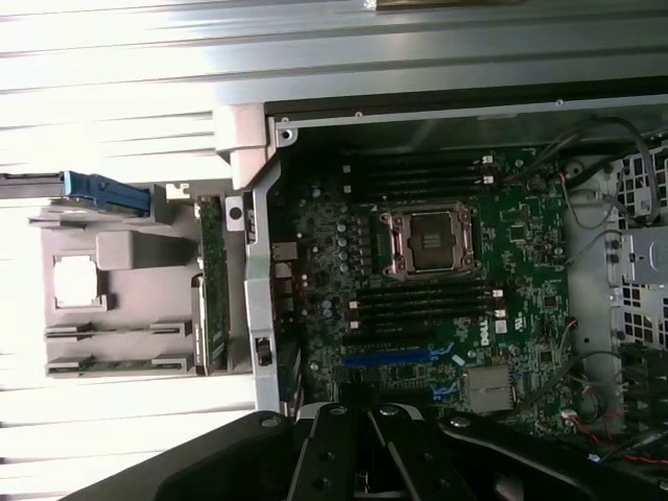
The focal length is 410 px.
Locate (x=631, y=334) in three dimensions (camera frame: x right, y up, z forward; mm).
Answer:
(315, -83, 427)

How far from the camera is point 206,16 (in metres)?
0.444

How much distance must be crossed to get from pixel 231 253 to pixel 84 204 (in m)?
0.155

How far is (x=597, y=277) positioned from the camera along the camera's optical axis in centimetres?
44.0

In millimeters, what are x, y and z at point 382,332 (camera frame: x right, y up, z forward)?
(51, -80, 427)

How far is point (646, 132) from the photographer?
0.379m

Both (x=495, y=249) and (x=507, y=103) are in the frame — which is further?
(x=495, y=249)

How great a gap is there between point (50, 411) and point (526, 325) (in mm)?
523

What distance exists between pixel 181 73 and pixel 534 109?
357 millimetres

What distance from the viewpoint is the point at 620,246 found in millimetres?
433

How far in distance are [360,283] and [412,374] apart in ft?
0.360

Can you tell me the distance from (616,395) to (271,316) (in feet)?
1.282

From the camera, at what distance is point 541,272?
0.430 m

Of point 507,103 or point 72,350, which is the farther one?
point 72,350

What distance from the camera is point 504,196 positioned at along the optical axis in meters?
0.428

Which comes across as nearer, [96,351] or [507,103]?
[507,103]

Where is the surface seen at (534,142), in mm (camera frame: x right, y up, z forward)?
(206, 115, 415)

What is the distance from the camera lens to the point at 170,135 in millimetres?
443

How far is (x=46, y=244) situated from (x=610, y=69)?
0.633 meters

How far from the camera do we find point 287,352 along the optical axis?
1.146 ft

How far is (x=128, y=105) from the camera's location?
44.3 cm
